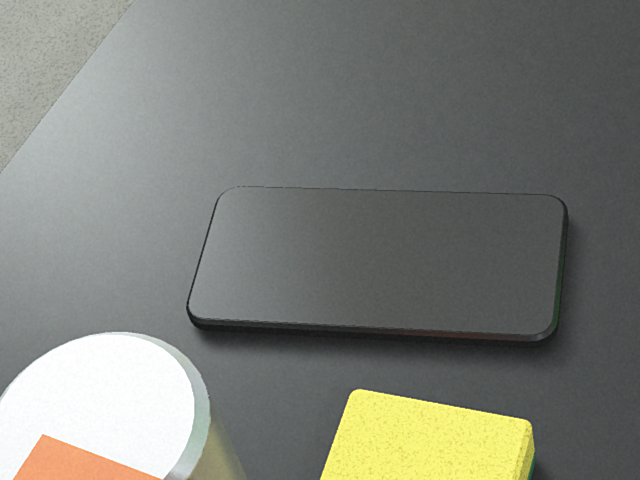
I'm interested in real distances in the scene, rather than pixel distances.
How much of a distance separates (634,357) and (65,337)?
0.238m

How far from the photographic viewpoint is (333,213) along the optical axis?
1.978 ft

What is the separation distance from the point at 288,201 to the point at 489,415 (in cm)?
15.2

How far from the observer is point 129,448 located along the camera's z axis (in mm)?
425

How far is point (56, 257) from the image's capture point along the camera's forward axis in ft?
2.056

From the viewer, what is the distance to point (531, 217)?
58.2 cm

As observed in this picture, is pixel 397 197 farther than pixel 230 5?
No

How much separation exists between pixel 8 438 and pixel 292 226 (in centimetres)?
19.9

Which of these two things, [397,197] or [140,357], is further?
[397,197]

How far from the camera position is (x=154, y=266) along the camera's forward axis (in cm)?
61.3

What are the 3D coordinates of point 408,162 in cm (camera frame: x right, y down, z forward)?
(4.0, -3.5, 62.4)

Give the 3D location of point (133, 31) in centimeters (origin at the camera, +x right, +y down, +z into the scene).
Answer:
(-9.5, -10.7, 71.3)

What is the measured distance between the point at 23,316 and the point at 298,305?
4.93 inches

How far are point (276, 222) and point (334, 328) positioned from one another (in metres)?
0.064

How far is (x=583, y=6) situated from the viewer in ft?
2.185

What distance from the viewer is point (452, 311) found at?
0.560 metres

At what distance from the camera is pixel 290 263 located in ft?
1.936

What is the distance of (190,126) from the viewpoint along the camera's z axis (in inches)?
26.10

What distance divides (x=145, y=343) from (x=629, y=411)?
0.193m

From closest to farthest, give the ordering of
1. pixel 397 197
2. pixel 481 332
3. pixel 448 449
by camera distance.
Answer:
pixel 448 449
pixel 481 332
pixel 397 197

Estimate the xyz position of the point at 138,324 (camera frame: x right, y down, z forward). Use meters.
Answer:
(-0.077, 0.036, 0.595)

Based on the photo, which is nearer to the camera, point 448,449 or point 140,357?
point 140,357

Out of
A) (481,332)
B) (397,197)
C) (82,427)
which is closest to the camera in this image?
(82,427)
